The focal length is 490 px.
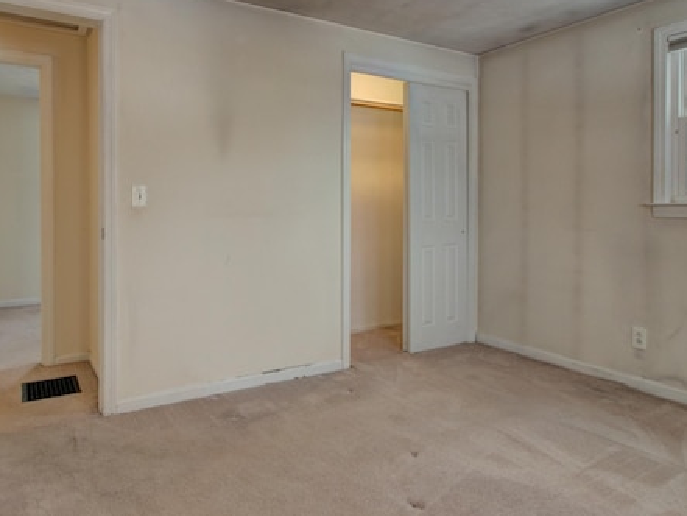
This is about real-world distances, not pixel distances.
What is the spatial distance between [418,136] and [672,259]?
178 centimetres

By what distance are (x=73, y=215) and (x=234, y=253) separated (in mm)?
1352

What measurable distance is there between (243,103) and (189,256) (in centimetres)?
96

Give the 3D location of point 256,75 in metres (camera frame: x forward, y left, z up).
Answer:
(2.89, 0.53, 1.10)

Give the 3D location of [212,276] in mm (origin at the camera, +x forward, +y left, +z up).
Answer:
(2875, 770, -105)

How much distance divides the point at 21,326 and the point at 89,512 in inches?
135

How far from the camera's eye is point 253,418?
8.56 feet

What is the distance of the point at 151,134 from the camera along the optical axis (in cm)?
260

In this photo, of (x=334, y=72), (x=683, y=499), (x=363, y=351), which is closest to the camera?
(x=683, y=499)

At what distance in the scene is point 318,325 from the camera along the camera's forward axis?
3311mm

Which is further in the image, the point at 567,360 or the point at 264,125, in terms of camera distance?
the point at 567,360

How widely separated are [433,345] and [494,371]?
61 cm

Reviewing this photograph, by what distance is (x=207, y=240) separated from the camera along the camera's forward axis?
2.83 metres

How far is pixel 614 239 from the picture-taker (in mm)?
3183

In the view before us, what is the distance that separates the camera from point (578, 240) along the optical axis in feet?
11.1

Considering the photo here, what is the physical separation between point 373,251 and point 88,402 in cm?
256

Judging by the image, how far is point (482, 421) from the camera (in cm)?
263

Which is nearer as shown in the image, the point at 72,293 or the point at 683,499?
the point at 683,499

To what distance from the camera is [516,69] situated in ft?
12.0

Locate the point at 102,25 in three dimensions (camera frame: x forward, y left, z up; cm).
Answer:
(244, 126, 121)

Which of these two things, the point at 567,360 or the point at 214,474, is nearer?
the point at 214,474

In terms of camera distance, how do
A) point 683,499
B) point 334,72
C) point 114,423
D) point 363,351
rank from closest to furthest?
point 683,499 < point 114,423 < point 334,72 < point 363,351

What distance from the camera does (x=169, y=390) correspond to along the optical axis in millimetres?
2775
